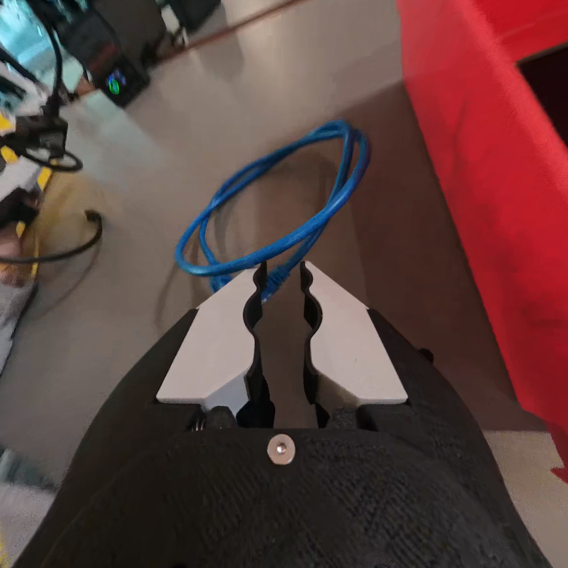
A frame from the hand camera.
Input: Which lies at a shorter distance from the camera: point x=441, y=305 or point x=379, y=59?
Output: point x=441, y=305
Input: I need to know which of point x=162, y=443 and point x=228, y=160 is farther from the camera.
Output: point x=228, y=160
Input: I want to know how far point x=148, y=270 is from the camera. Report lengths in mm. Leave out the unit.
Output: 257
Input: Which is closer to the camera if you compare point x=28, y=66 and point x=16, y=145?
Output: point x=16, y=145
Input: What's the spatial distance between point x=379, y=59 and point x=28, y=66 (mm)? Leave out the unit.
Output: 5862
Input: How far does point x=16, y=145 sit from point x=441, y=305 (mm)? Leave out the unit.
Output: 413
